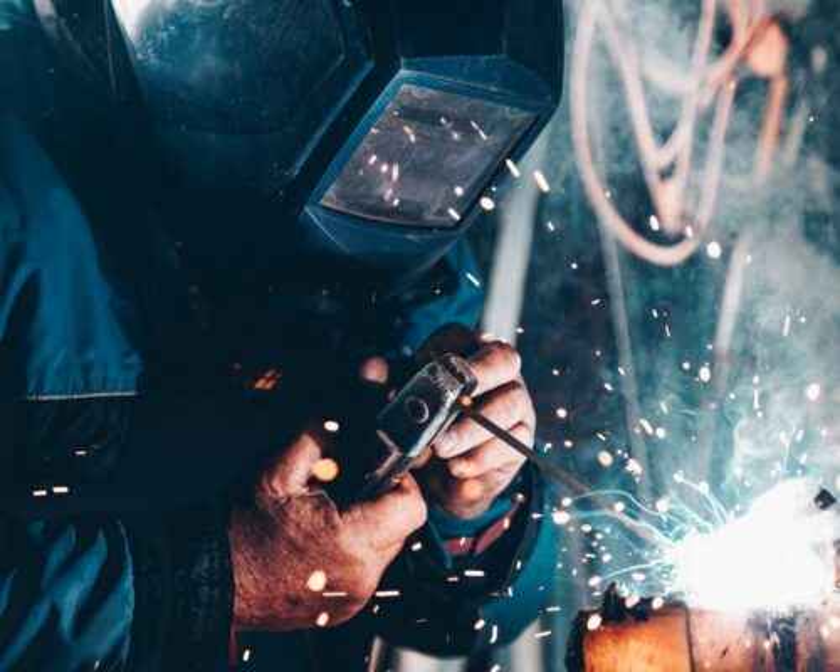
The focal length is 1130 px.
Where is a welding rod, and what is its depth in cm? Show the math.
Position in the image: (561, 476)
Opposite edges: (461, 405), (661, 543)
Span in pixels = sqrt((661 - 461)**2 + (543 - 405)**2) = 243 px
True span ~ 18.0 cm
Distance = focal length * true span / span in pixels = 1130 * 18.0 / 243 = 83.7 cm
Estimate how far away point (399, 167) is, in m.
0.872
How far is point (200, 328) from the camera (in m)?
0.885
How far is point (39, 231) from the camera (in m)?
0.749
